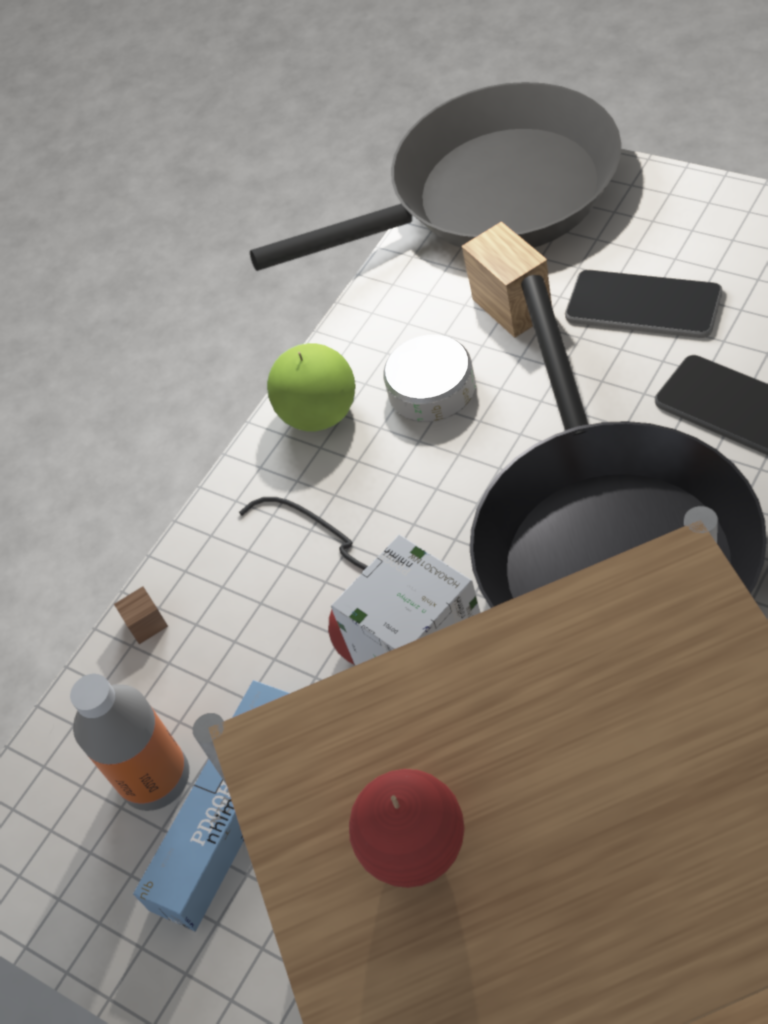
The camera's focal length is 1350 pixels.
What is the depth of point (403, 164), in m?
1.441
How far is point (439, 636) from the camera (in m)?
0.800
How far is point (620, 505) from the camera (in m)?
1.171
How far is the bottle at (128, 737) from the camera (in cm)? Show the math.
True size ≈ 5.8 cm
Edge pixels: (94, 764), (157, 716)
Size in the image = √((157 − 94)² + (764 − 716)²) = 79 px
Distance from the camera = focal length × true size ÷ size in the image = 1350 × 5.8 ÷ 79 = 99.1 cm
